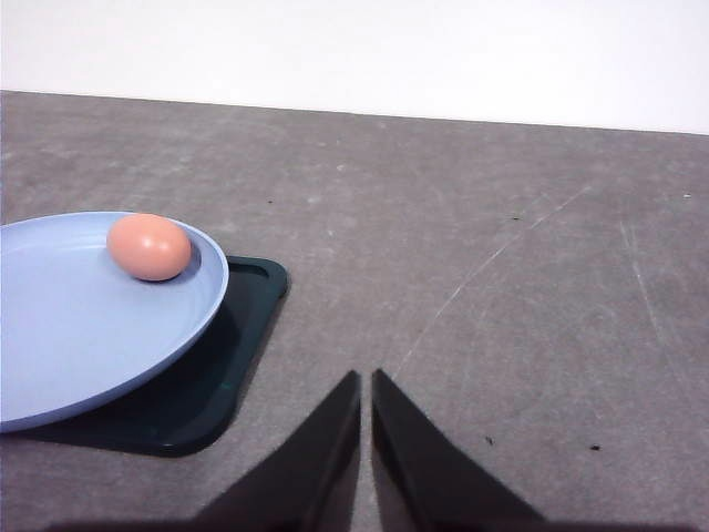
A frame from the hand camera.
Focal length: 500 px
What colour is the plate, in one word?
Blue
Quick one: depth of the egg seen at column 147, row 246? [centimetres]
31.8 centimeters
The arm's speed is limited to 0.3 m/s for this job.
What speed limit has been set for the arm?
0.3 m/s
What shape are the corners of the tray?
The visible corners are rounded.
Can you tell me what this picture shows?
An orange-pink egg-like object sits on a light blue plate over a dark tray, on a scratched grey-brown surface with dark gripper fingers in the foreground.
